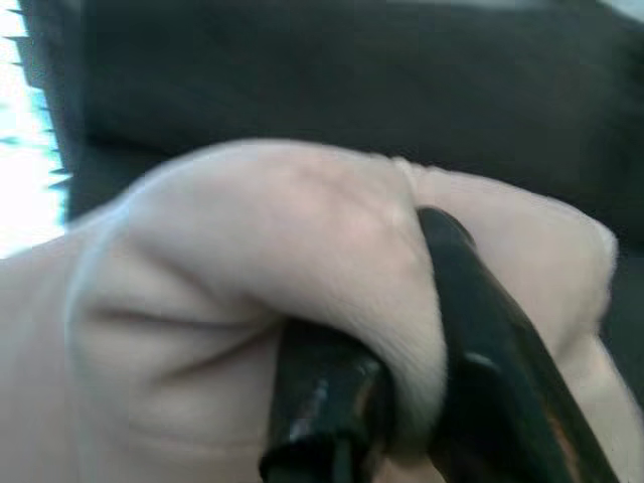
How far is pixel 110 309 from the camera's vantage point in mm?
68

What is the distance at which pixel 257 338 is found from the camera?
68 millimetres

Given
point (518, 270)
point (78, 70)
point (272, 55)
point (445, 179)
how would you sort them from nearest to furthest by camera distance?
point (518, 270)
point (445, 179)
point (272, 55)
point (78, 70)

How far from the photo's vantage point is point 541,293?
0.08 meters

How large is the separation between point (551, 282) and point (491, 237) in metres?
0.01

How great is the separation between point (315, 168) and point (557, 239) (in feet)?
0.18

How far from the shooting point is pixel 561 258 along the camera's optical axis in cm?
8.1

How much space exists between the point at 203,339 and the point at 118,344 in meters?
0.01

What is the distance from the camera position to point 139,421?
0.07 metres

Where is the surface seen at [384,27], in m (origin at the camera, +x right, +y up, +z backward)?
(0.058, 0.191, -0.373)

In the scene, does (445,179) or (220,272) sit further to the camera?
(445,179)

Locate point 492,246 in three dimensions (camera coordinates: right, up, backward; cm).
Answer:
(3.6, -0.2, -8.5)

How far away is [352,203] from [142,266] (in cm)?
3.6

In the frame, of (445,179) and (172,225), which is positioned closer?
(172,225)

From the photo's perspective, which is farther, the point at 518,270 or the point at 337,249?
the point at 518,270

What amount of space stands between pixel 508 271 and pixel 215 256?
0.188 ft

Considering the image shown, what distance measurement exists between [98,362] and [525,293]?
0.08m

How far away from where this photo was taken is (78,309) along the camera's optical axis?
2.79 inches

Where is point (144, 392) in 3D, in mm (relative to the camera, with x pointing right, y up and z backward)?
(-30, -27, -69)

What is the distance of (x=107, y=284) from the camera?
6.8cm

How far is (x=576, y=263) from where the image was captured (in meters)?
0.08

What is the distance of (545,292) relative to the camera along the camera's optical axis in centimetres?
7.9

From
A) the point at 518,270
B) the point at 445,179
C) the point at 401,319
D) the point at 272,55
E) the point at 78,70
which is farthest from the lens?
the point at 78,70
